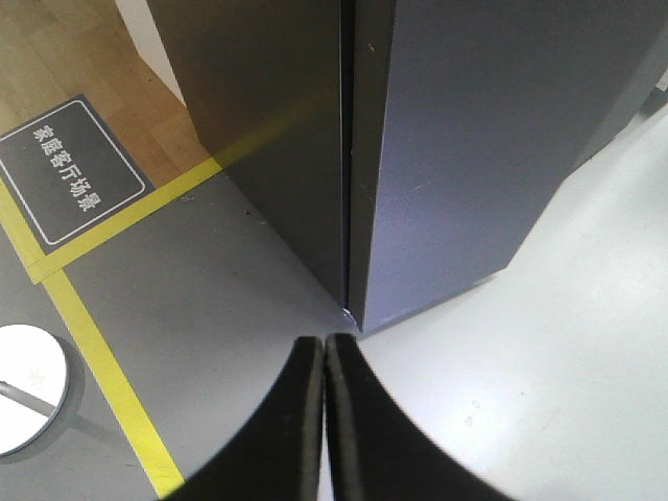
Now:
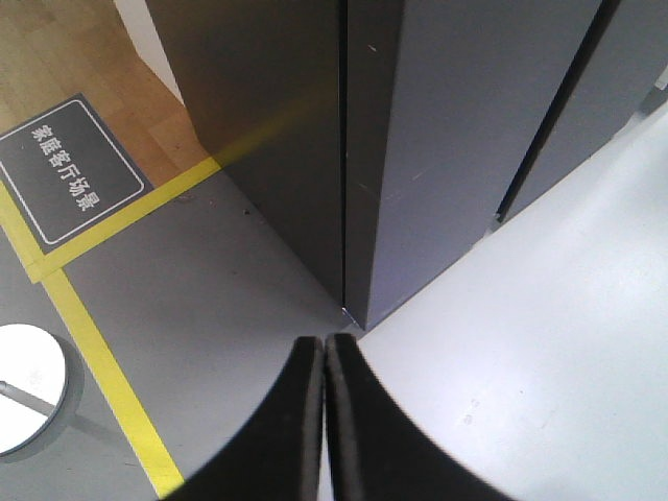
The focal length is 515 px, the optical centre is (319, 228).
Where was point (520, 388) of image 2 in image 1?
[521, 389]
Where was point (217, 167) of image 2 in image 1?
[218, 168]
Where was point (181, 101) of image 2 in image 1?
[182, 102]
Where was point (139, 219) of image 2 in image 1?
[140, 220]
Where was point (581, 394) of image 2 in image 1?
[583, 395]
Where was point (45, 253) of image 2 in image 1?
[46, 253]
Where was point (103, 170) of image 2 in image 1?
[104, 171]
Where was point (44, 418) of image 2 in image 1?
[45, 418]
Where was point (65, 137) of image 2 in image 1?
[66, 137]
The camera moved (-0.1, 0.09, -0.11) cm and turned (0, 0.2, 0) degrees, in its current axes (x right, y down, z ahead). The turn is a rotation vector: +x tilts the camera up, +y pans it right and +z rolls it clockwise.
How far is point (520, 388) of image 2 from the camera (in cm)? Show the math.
Same point in image 1: (521, 389)
Lens distortion: small
With the camera's turn undone = (521, 389) rotated by (0, -0.2, 0) degrees = (519, 389)
Disparity in x = 519 - 520 = -1 px, too small to triangulate
Depth ≈ 106.3 cm
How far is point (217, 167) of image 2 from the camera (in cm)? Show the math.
Same point in image 1: (218, 168)
Lens distortion: small
With the camera's turn undone = (218, 168) rotated by (0, -0.2, 0) degrees = (216, 168)
Disparity in x = 216 - 217 = -1 px, too small to triangulate
Depth ≈ 137.8 cm
